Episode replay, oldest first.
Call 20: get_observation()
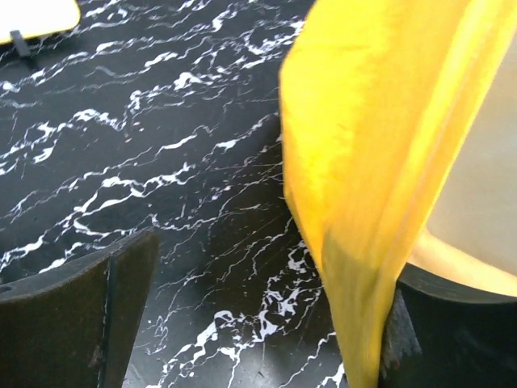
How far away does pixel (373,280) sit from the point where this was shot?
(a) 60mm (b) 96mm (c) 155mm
(b) 96mm
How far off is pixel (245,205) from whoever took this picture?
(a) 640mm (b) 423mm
(b) 423mm
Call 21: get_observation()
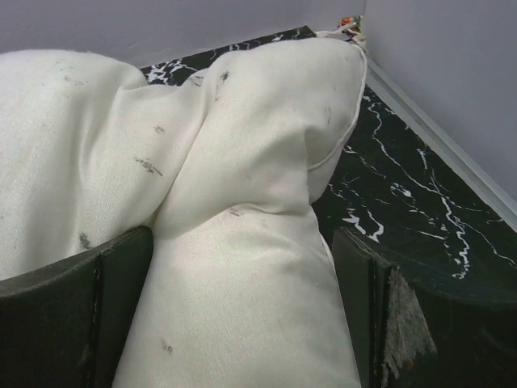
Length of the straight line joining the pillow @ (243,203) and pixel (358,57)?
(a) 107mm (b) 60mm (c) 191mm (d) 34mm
(a) 107mm
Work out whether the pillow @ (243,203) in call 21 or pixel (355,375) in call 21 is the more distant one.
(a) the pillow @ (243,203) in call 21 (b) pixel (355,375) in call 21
(a) the pillow @ (243,203) in call 21
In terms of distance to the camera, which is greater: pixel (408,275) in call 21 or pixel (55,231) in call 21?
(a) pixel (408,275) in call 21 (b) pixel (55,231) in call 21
(b) pixel (55,231) in call 21
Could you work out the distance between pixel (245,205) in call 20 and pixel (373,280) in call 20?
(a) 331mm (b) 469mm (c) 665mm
(a) 331mm
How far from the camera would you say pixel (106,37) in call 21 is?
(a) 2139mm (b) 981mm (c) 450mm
(c) 450mm
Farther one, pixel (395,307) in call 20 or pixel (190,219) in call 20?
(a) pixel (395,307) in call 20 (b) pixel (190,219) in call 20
(b) pixel (190,219) in call 20
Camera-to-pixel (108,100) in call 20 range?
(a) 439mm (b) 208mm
(a) 439mm
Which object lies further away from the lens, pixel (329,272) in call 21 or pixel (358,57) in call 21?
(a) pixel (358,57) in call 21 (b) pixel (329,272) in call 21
(a) pixel (358,57) in call 21
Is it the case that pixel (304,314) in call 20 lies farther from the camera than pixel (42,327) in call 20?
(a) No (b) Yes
(b) Yes
